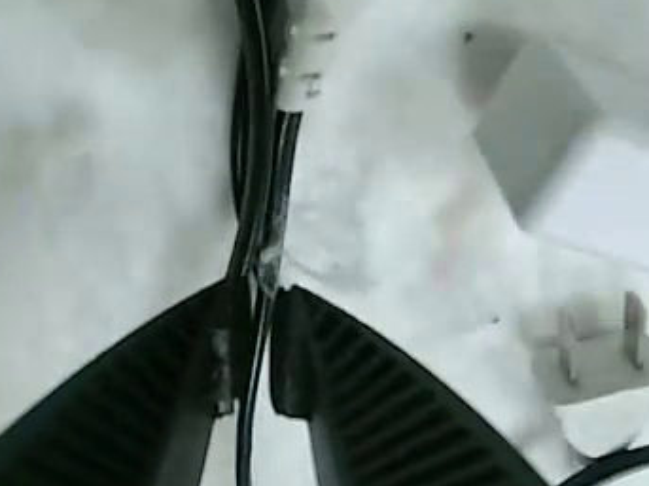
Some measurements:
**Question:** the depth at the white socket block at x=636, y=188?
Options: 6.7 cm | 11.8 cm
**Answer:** 11.8 cm

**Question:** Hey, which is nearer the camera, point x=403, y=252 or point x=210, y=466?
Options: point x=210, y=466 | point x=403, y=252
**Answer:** point x=403, y=252

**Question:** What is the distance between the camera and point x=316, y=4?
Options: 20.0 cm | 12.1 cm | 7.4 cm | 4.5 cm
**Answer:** 12.1 cm

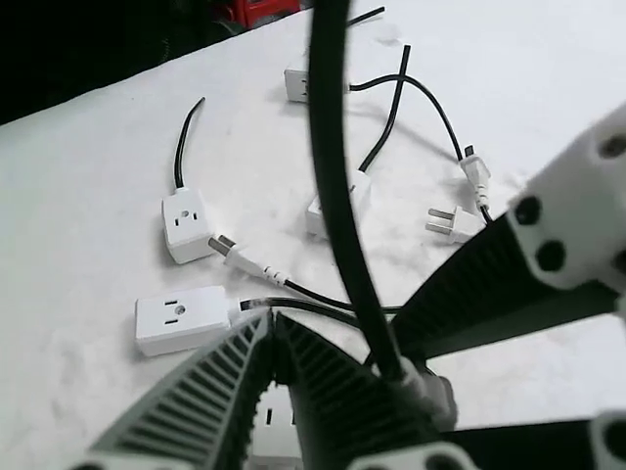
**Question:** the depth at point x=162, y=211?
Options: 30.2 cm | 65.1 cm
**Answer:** 30.2 cm

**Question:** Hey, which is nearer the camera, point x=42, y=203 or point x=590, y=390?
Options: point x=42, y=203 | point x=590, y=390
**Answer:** point x=590, y=390

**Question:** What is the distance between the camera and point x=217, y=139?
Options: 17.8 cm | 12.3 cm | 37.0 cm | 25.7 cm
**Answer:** 37.0 cm

